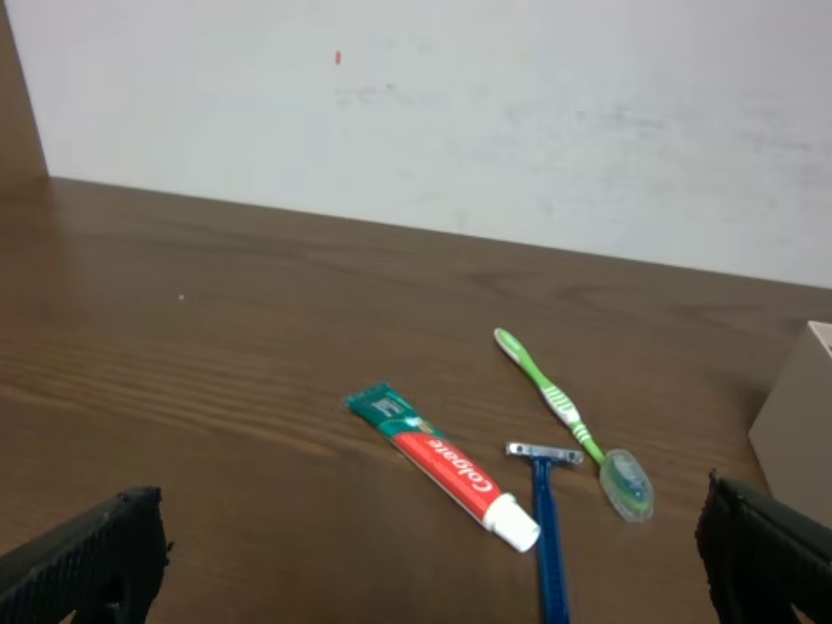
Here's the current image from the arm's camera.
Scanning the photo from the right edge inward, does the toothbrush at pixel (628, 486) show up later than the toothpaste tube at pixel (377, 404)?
no
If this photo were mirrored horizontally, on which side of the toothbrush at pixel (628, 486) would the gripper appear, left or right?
right
